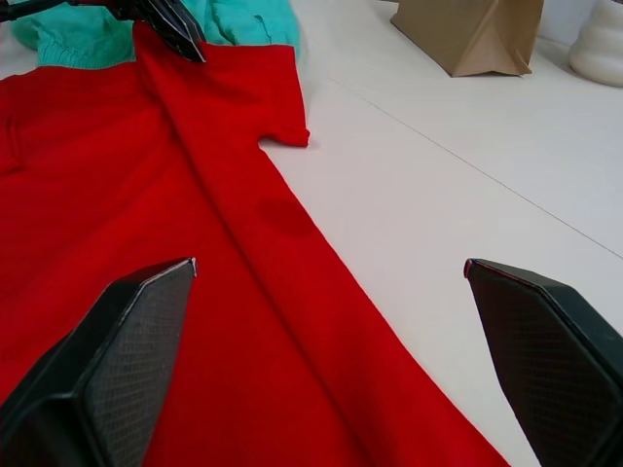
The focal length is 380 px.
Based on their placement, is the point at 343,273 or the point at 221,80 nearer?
the point at 343,273

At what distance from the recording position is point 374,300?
19.5 centimetres

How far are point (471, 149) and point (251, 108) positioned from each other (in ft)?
0.610

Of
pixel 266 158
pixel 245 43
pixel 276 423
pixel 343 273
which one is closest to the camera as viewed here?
pixel 276 423

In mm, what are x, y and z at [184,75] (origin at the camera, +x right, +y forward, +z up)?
(-106, 315, 129)

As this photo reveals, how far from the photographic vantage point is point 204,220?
22.6 cm

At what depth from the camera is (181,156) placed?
265 mm

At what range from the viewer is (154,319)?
0.074 metres

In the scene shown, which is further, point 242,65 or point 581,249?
point 242,65

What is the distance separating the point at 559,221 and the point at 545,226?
0.013 metres

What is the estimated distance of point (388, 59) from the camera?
18.45 inches

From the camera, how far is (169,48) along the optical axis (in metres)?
0.314

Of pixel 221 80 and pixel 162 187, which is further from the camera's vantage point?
pixel 221 80

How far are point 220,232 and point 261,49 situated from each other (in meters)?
0.208

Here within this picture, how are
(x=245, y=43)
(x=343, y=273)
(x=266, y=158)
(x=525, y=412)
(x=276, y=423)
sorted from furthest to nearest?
1. (x=245, y=43)
2. (x=266, y=158)
3. (x=343, y=273)
4. (x=276, y=423)
5. (x=525, y=412)

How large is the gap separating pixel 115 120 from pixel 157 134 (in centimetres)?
3.4

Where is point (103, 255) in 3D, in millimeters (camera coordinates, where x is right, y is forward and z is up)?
(-109, 198, -13)

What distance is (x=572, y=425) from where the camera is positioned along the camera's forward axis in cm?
6.3

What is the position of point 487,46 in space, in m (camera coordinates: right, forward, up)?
(0.200, 0.432, 0.211)

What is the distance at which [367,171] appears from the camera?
0.284 m

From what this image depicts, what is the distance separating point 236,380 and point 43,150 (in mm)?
208

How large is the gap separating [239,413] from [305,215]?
12.2 cm

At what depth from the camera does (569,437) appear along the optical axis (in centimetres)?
6.3
